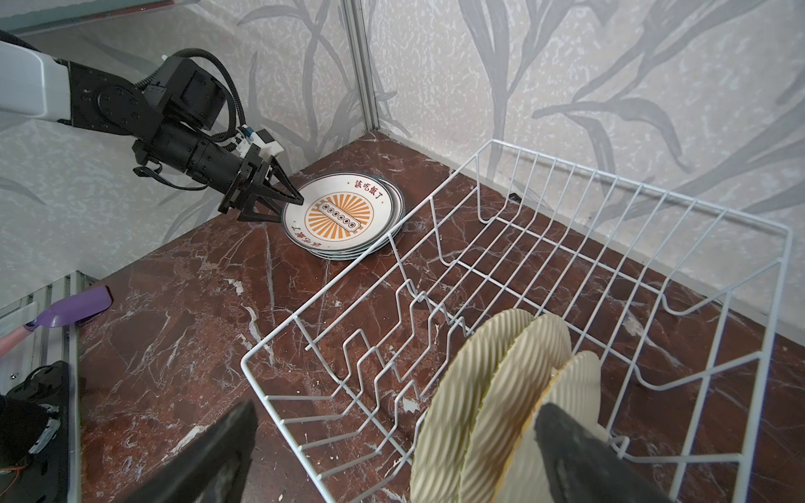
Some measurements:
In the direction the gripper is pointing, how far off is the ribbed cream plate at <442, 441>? 5.1 cm more.
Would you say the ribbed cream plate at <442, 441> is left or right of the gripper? Easy: right.
